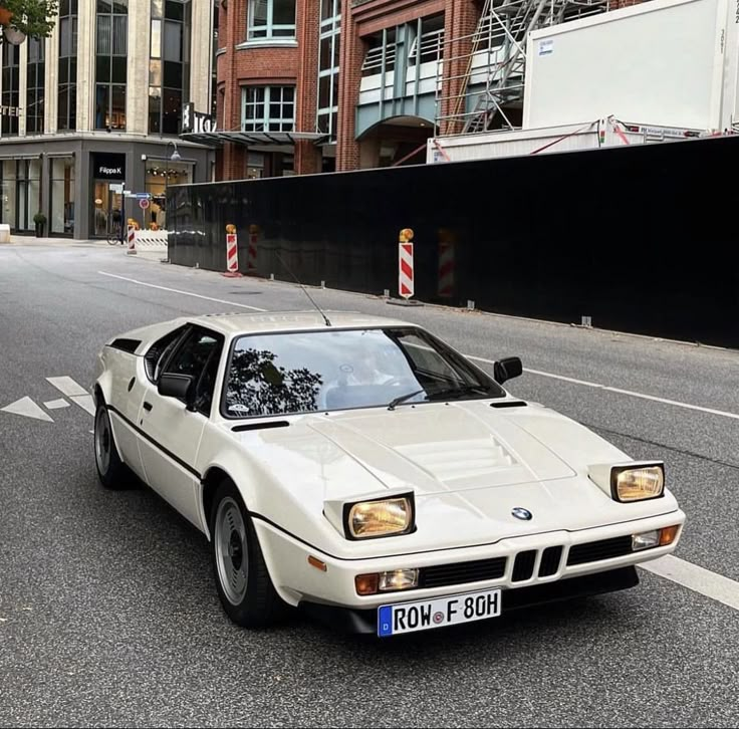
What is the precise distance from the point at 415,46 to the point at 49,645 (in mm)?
34173

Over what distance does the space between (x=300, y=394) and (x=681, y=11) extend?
1699 cm

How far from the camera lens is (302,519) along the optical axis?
12.0ft

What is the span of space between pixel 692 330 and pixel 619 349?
4.82 ft

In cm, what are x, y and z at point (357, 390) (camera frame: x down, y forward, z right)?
(13, 486, -6)

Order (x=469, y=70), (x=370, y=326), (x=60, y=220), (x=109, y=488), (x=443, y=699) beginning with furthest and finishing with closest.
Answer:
(x=60, y=220) > (x=469, y=70) > (x=109, y=488) > (x=370, y=326) > (x=443, y=699)

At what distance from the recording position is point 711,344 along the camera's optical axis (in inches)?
561

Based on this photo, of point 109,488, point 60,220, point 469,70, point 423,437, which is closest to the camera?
point 423,437

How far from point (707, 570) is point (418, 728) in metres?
2.14

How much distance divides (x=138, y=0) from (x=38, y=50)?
25.4ft

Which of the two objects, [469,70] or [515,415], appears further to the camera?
[469,70]

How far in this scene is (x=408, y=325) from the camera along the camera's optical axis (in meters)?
5.50

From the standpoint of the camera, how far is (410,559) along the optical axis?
3484mm

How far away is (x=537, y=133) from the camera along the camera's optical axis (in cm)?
1939

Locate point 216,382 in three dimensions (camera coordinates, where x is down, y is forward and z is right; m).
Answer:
(0.08, 4.76, -0.74)

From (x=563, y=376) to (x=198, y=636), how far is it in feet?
25.7

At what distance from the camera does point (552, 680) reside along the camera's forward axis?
359 centimetres

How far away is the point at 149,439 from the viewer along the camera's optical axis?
5254mm

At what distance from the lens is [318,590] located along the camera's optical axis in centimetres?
358

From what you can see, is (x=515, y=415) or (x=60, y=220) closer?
(x=515, y=415)

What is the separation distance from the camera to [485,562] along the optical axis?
3561 millimetres

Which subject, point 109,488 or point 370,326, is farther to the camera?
point 109,488

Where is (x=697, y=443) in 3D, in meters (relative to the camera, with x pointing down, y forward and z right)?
(0.62, 7.78, 2.58)
